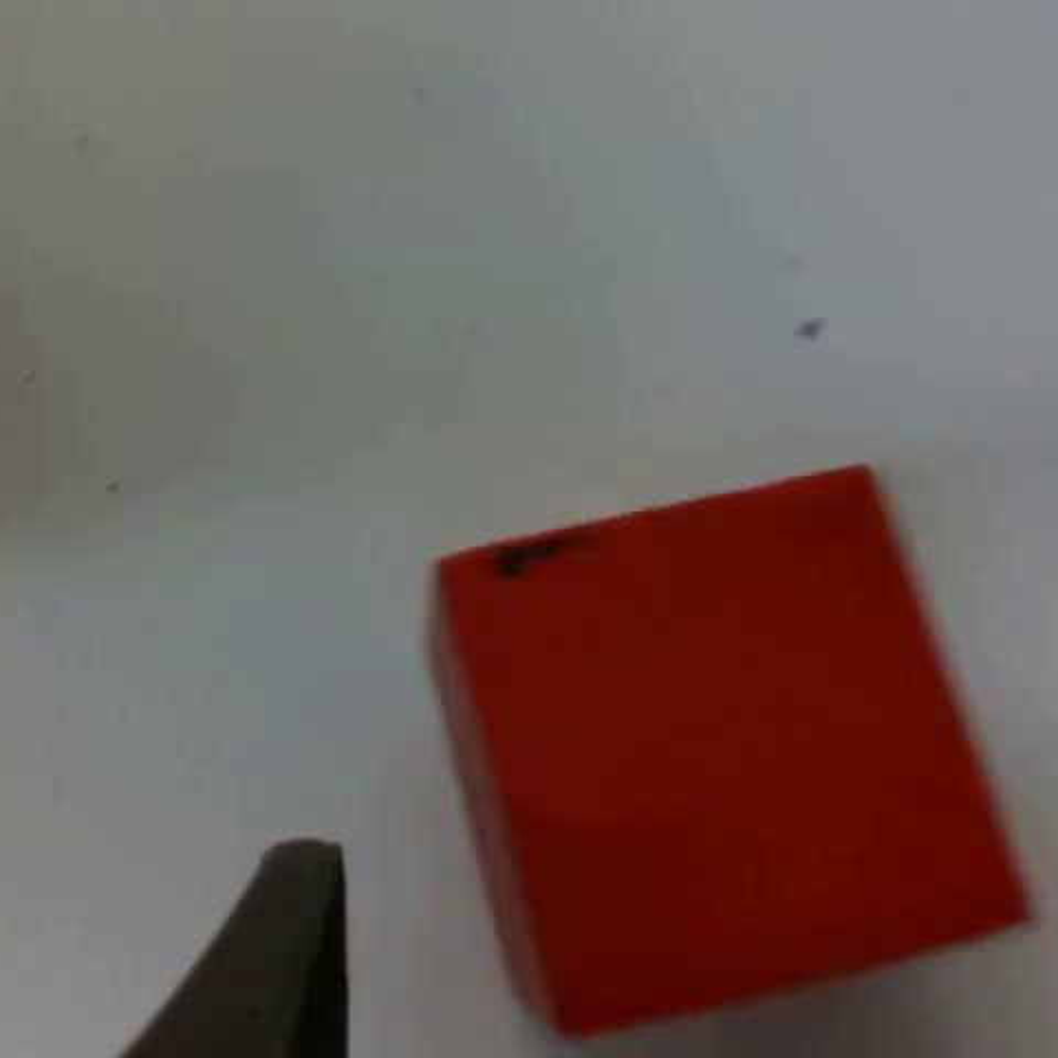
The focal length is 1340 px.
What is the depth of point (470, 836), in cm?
17.8
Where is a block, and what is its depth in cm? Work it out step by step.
Location: (728, 739)
Opposite edges: (661, 507), (782, 991)
Span in pixels = sqrt((782 - 661)^2 + (991 - 507)^2) = 499 px
Actual span: about 4.8 cm
Distance from the camera = focal length * actual span / span in pixels = 1340 * 4.8 / 499 = 12.9 cm
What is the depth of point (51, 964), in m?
0.173
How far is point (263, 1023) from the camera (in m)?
0.082
